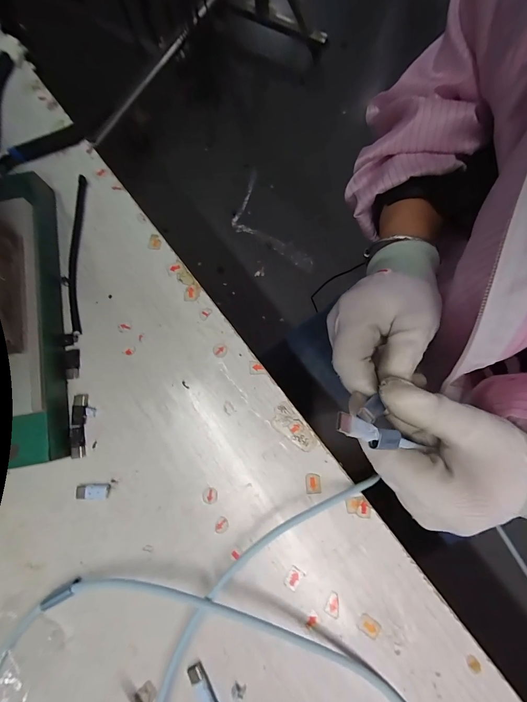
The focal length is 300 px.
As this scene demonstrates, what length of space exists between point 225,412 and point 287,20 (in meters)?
1.57

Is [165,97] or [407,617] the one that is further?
[165,97]

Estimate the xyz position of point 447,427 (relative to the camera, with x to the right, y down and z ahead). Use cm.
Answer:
(9.5, 4.0, 15.5)

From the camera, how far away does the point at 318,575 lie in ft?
0.59

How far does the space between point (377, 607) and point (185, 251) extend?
1.11 metres

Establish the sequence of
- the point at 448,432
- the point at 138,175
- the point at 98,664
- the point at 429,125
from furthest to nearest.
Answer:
1. the point at 138,175
2. the point at 429,125
3. the point at 98,664
4. the point at 448,432

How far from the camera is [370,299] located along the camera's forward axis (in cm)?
19.0

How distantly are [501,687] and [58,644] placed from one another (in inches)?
10.06

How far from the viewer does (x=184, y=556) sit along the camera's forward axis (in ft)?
0.60

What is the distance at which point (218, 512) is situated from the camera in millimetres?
189

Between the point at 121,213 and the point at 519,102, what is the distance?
267 millimetres

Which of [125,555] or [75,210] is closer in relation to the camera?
[125,555]

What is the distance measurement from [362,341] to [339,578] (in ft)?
0.47

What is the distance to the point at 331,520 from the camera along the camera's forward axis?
185 millimetres

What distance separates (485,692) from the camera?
0.550 feet

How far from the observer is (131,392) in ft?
0.67

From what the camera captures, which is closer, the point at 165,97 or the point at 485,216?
the point at 485,216

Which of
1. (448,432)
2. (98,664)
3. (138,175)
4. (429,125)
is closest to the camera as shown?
(448,432)

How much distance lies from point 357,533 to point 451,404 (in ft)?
0.32

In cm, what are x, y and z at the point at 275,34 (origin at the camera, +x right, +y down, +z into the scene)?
(4.6, -119.6, 113.2)

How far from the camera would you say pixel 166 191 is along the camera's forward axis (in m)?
1.06

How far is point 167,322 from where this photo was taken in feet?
0.70

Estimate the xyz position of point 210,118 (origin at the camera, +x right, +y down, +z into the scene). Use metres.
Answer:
(-0.209, -0.927, 1.194)
